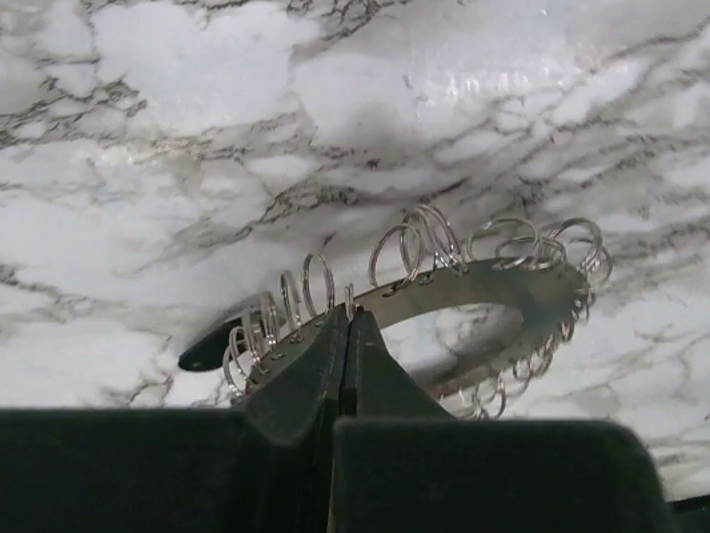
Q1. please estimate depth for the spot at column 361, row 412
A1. approximately 3.1 inches

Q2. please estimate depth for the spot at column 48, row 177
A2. approximately 7.0 inches

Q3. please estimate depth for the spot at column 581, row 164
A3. approximately 7.7 inches

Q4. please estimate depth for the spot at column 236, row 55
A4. approximately 6.3 inches

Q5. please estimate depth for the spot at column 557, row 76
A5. approximately 6.8 inches

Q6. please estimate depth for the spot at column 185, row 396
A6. approximately 10.0 inches

